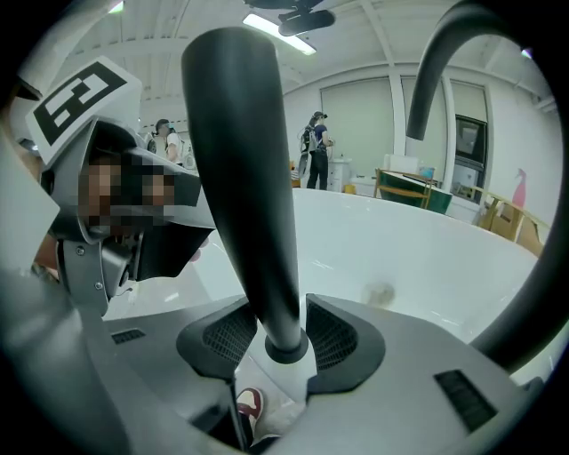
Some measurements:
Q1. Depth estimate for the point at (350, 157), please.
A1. 2478 mm

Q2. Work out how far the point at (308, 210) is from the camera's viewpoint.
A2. 791 mm

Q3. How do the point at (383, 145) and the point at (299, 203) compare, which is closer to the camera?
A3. The point at (299, 203)

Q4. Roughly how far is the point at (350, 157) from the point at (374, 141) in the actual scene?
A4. 586 mm

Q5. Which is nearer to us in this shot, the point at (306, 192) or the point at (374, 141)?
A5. The point at (306, 192)

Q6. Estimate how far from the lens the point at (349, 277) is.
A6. 640 mm

